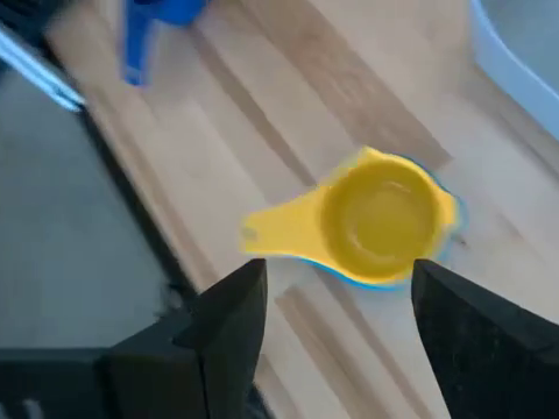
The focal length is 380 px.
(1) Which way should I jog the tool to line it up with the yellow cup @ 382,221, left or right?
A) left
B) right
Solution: B)
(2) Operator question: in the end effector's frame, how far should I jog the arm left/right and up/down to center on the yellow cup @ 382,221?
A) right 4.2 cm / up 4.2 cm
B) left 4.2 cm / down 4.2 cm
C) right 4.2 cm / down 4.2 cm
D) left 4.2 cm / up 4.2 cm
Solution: C)
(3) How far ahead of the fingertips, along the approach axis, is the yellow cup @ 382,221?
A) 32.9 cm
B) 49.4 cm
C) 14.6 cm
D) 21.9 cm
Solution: C)
